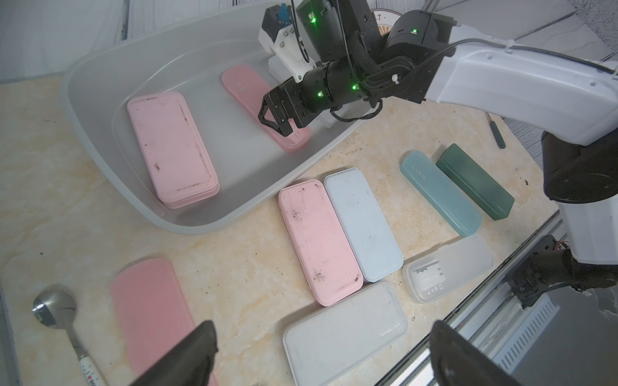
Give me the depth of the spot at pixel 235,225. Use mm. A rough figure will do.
365
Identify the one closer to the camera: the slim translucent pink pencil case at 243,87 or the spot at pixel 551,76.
spot at pixel 551,76
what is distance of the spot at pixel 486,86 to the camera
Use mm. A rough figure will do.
219
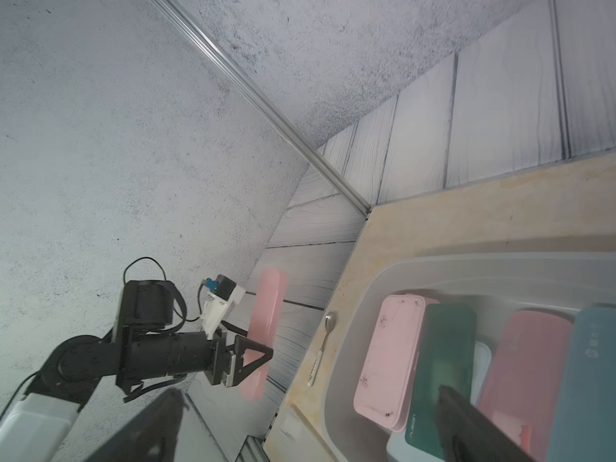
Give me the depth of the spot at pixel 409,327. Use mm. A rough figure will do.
415
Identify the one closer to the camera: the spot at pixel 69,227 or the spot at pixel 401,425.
spot at pixel 401,425
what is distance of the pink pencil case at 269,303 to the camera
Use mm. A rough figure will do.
469
